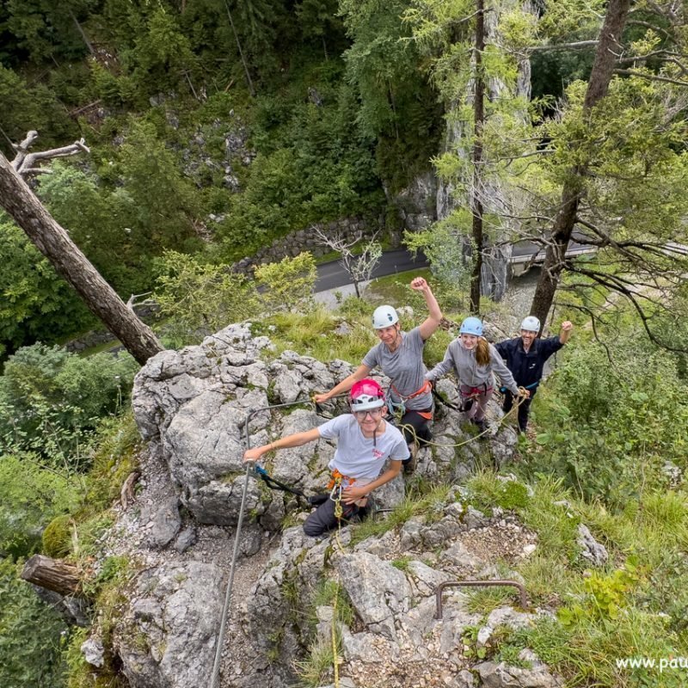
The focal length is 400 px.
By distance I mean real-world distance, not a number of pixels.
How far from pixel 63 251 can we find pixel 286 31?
33903 mm

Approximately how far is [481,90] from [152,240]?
24.8 metres

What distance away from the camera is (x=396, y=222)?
3062cm

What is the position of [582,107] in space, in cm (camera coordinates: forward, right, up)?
(551, 325, 323)

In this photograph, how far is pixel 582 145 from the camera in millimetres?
5203

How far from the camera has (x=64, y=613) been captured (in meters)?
6.31

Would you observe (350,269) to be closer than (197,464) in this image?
No

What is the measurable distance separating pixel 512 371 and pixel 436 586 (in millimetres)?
3206

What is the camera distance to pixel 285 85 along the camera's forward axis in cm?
3316

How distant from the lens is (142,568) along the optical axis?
202 inches

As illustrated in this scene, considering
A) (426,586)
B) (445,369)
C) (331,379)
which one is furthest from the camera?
(331,379)

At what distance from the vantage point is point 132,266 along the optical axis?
2881 cm

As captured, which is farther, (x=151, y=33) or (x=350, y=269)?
(x=151, y=33)

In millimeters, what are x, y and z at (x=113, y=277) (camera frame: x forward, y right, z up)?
(27922, -15956, 4606)

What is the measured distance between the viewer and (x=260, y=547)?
5363 mm

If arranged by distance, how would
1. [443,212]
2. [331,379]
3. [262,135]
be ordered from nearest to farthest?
[331,379] < [443,212] < [262,135]

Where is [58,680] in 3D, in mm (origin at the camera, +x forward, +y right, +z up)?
(6332, -4468, -5276)

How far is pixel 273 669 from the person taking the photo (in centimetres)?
433

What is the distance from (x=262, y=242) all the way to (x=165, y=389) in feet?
83.8

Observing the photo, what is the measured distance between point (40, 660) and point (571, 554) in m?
8.13

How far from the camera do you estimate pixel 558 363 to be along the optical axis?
873 cm

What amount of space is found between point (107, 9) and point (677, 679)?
49.2 m

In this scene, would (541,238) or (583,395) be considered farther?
(541,238)
